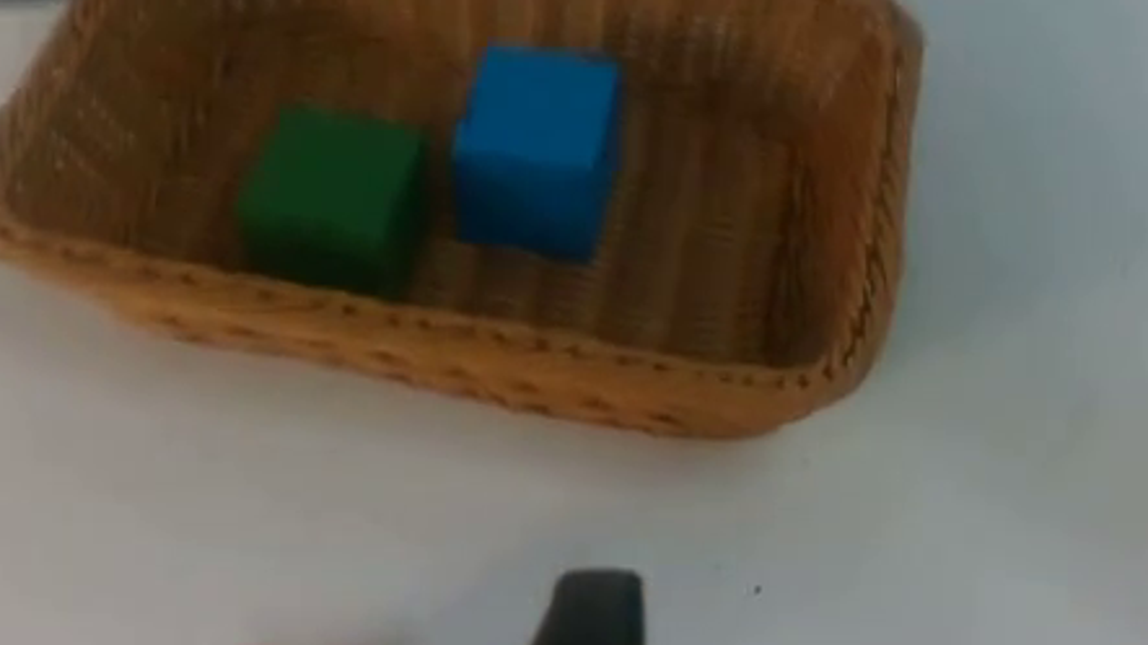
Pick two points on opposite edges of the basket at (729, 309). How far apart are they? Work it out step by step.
Physical span ≈ 29.4 cm
Edge pixels: (28, 74), (903, 230)
Apparent span = sqrt((903 - 28)^2 + (230 - 74)^2) = 889 px
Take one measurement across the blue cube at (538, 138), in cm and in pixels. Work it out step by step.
Physical span ≈ 7.0 cm
Edge pixels: (518, 248), (554, 52)
Apparent span = sqrt((554 - 518)^2 + (248 - 52)^2) = 199 px
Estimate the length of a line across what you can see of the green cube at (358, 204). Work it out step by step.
Physical span ≈ 6.4 cm
Edge pixels: (243, 184), (426, 216)
Apparent span = sqrt((426 - 243)^2 + (216 - 184)^2) = 186 px
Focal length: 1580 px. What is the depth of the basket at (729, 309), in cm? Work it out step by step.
Distance = focal length * physical span / apparent span = 1580 * 29.4 / 889 = 52.3 cm
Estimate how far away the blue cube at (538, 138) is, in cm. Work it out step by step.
Distance = focal length * physical span / apparent span = 1580 * 7.0 / 199 = 55.6 cm
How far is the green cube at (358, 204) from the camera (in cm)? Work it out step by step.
Distance = focal length * physical span / apparent span = 1580 * 6.4 / 186 = 54.4 cm
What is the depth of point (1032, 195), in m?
0.613
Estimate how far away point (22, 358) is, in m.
0.541
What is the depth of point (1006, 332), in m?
0.571
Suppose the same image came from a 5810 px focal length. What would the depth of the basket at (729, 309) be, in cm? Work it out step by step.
Distance = focal length * physical span / apparent span = 5810 * 29.4 / 889 = 192.1 cm
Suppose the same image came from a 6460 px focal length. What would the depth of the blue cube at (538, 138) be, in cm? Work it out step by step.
Distance = focal length * physical span / apparent span = 6460 * 7.0 / 199 = 227.2 cm
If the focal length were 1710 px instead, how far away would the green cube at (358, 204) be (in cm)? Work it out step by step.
Distance = focal length * physical span / apparent span = 1710 * 6.4 / 186 = 58.8 cm
